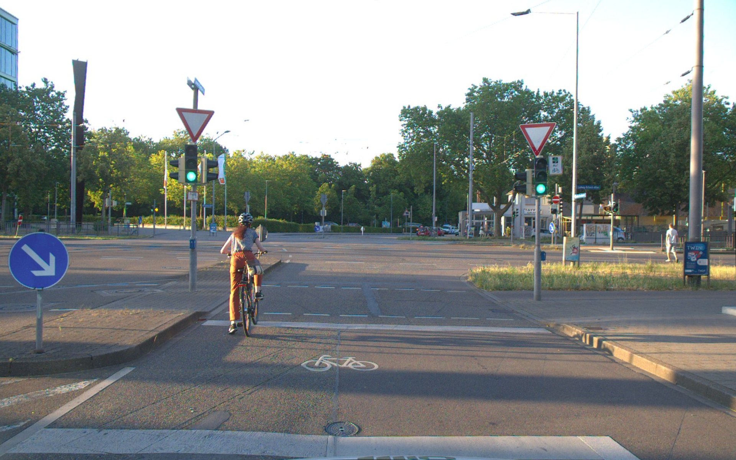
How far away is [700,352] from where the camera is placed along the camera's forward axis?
758 cm

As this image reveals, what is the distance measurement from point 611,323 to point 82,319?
825cm

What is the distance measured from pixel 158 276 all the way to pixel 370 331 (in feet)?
34.4

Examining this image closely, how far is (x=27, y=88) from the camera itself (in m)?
71.2

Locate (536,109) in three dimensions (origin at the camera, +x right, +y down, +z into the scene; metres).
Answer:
(17.33, -11.88, 66.19)

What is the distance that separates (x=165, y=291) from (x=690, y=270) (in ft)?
45.3

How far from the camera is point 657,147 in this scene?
6069 cm

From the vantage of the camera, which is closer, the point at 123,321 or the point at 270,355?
the point at 270,355

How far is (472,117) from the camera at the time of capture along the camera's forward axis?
6034 cm

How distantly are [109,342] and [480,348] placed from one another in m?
4.76

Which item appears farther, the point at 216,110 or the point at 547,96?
the point at 547,96

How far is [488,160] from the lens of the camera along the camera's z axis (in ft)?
239

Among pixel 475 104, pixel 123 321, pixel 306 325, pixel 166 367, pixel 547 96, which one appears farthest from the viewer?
pixel 547 96

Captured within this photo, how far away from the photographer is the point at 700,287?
1692cm

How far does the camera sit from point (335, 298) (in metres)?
13.7

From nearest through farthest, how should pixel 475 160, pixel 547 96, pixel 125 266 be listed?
pixel 125 266, pixel 547 96, pixel 475 160

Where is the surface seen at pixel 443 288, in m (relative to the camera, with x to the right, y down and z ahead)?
(1.85, 1.58, 16.50)

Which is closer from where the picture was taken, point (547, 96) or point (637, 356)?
point (637, 356)

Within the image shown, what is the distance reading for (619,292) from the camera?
1564cm

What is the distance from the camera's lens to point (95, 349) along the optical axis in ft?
22.8

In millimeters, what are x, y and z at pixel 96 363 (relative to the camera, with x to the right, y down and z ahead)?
(-3020, 1425, 6726)

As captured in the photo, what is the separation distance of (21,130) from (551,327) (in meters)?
63.5

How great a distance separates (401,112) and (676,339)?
206ft
